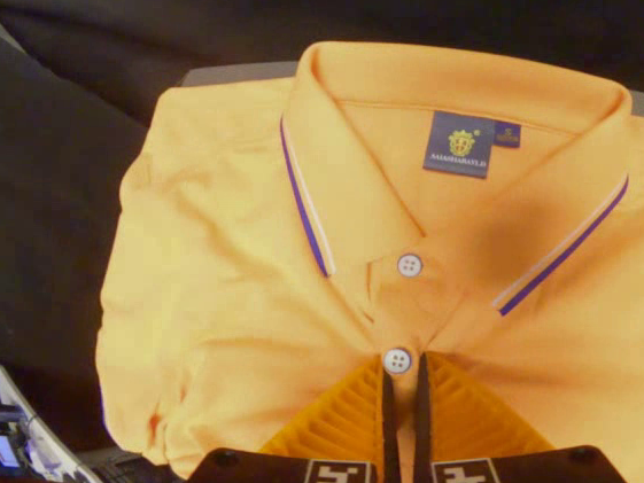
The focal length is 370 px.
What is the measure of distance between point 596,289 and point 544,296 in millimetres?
20

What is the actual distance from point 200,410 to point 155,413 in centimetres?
4.2

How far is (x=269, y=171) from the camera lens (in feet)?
0.54

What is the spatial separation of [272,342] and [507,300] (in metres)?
0.09

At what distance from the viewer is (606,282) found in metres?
0.10

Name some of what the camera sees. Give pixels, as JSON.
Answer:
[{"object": "dark blue neck label", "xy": [459, 145]}]

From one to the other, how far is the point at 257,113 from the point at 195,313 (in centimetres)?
11.6

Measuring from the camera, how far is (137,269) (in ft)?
0.60

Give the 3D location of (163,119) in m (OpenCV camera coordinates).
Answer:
(-0.102, -0.081, 0.202)

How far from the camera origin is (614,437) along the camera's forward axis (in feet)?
0.30

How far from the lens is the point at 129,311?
17.9 centimetres

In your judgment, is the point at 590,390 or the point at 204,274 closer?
the point at 590,390

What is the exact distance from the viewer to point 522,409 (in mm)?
106

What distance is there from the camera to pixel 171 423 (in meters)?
0.15

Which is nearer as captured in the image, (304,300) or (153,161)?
(304,300)

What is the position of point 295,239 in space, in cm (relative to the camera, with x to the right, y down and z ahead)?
(-1.1, -0.1, 15.0)

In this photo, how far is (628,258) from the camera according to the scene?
10.2 cm
